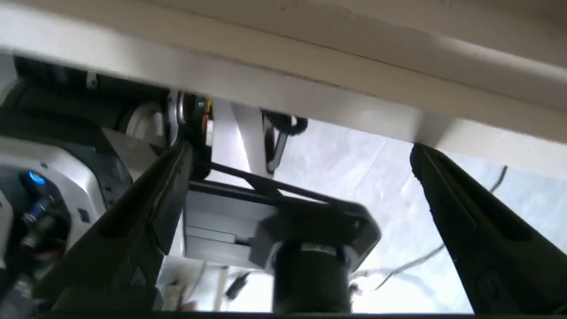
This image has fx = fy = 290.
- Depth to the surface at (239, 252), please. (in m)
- I'd say 0.359 m.
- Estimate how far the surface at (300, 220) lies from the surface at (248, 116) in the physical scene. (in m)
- Just about 0.264 m.
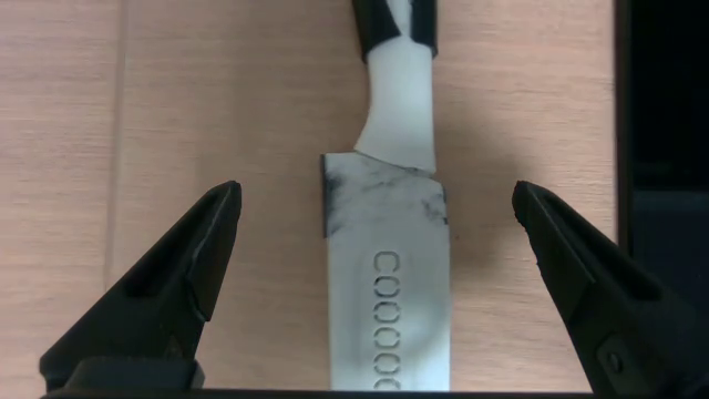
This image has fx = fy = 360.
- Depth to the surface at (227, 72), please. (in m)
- I'd say 0.160 m.
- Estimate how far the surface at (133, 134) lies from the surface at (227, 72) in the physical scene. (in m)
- Just about 0.049 m.
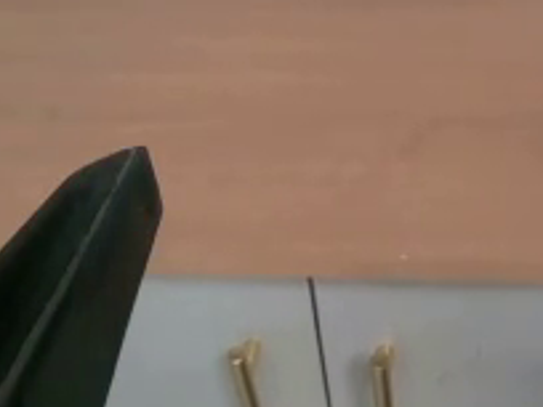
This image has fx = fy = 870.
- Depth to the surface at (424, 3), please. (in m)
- I'd say 0.610 m.
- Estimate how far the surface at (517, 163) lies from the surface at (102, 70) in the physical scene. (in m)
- Just about 0.275 m.
